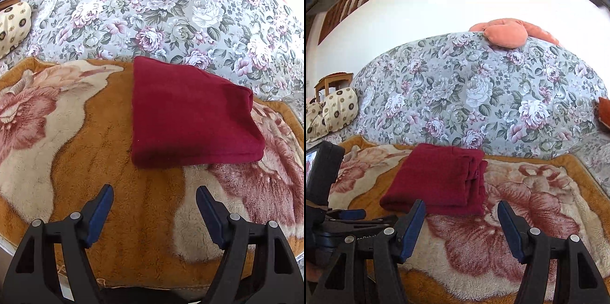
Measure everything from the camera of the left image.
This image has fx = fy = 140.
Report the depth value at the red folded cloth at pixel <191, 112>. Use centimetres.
15.8 cm
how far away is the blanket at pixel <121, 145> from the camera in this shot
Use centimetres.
16.8 cm
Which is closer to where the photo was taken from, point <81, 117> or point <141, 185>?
Point <141, 185>
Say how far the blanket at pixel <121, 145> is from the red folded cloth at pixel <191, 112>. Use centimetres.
9.1 cm
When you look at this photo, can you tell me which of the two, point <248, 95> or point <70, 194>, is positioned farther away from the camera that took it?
Point <248, 95>
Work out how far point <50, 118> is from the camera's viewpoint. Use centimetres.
17.5 cm
